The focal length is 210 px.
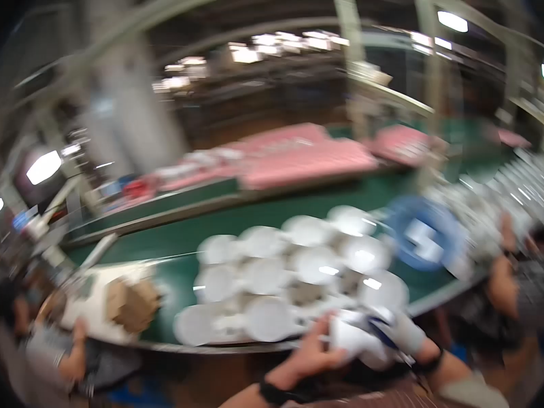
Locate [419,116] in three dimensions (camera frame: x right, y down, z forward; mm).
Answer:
(553, -338, 595)

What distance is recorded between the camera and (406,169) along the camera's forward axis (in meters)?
0.862

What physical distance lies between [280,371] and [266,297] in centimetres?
22.4

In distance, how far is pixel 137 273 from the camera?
75.9 centimetres

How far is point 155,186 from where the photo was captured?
130.2cm

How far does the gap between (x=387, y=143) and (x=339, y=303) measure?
2.722 ft

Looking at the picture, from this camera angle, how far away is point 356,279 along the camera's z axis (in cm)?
55.8

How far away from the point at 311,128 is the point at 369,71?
57.3 centimetres

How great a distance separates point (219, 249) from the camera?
64.6 cm

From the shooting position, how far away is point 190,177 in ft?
4.029

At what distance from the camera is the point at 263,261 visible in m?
0.581

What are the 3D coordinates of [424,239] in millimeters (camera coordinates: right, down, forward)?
(535, 121, 584)

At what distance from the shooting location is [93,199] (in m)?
1.166

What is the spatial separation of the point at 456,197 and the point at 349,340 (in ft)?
2.421

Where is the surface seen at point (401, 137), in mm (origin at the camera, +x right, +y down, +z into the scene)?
(680, -359, 915)

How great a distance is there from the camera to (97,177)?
1.460 metres
